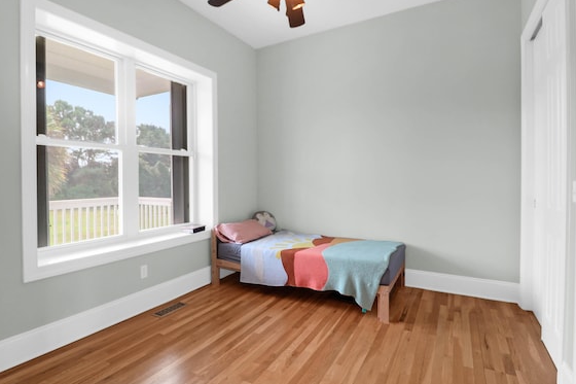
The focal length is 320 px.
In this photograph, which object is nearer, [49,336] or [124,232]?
[49,336]

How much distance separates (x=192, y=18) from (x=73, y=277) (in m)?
2.63

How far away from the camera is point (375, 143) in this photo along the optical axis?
3511mm

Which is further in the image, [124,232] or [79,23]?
[124,232]

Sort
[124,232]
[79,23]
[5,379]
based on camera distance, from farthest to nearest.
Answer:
[124,232]
[79,23]
[5,379]

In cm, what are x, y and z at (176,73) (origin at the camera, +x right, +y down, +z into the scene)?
(-117, -124, 323)

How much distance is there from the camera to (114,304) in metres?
2.51

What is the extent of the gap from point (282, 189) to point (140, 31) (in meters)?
2.31

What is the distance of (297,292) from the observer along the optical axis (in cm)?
327

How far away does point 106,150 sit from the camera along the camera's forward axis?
8.79ft

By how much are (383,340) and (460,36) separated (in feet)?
9.32

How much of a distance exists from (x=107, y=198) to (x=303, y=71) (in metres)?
2.62

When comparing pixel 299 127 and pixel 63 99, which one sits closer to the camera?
pixel 63 99

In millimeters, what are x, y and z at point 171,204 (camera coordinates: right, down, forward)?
(-1257, 129, 3370)

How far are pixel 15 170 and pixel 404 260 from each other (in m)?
3.35

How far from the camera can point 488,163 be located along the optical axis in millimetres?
3031

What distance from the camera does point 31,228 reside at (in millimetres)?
1978

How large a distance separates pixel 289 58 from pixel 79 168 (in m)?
2.70

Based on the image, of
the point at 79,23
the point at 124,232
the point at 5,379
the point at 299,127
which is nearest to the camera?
the point at 5,379

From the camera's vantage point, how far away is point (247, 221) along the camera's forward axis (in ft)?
12.1

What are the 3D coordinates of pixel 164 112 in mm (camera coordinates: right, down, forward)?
(-1308, -836, 3270)

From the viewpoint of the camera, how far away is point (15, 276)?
1921 millimetres

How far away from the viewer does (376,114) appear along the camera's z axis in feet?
11.4
